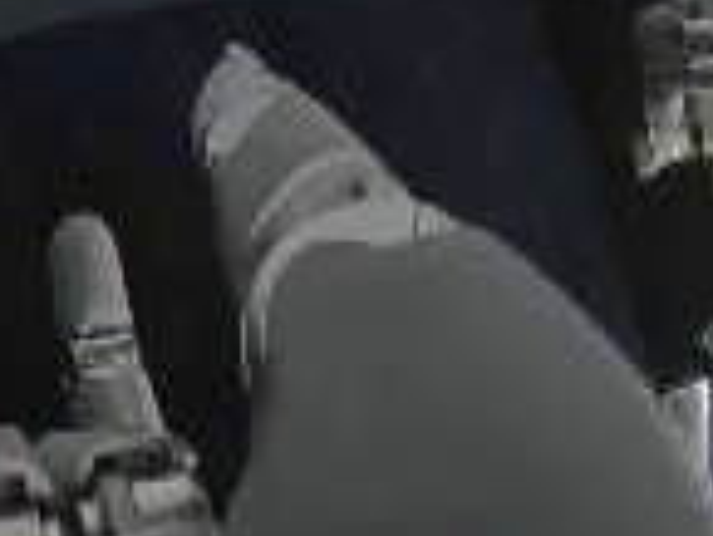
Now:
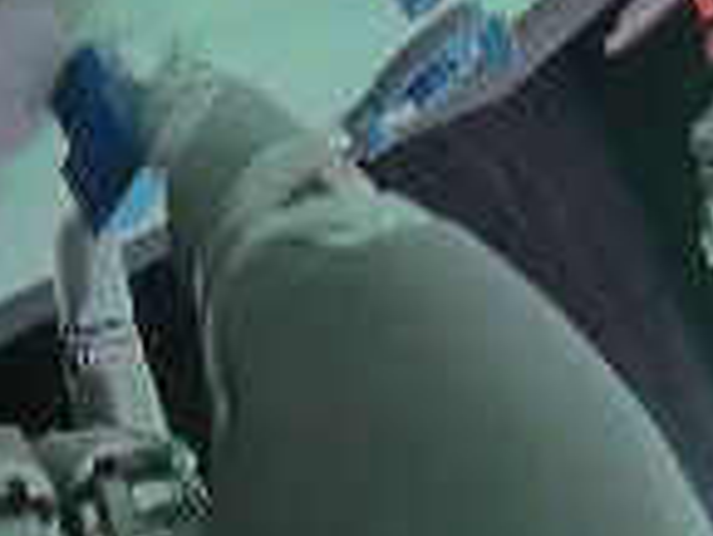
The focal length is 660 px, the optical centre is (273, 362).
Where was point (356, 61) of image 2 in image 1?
out of view
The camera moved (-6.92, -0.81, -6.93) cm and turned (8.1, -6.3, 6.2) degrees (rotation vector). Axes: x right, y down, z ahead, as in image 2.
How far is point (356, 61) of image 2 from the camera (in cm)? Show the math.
Same point in image 1: out of view, so can't triangulate
Depth ≈ 24.5 cm
